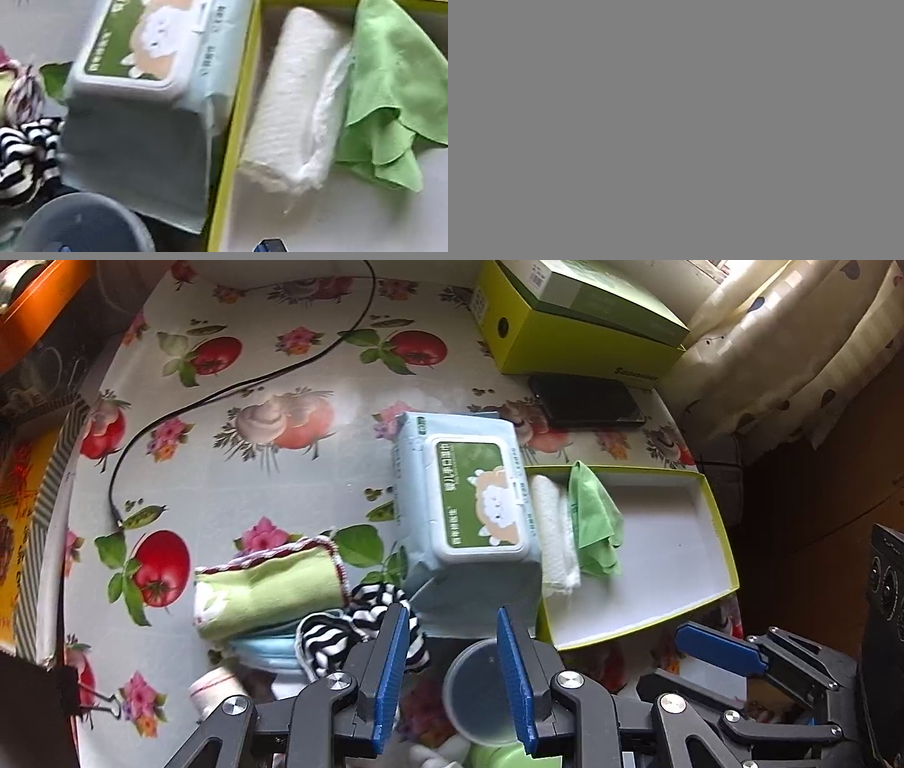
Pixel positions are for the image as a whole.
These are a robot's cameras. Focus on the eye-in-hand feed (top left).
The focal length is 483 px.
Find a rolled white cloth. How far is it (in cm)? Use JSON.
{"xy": [288, 106], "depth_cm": 23.7}
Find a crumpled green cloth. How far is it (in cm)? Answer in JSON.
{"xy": [394, 98], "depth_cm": 21.0}
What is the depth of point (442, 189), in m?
0.217
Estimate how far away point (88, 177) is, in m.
0.259
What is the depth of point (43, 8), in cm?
36.8
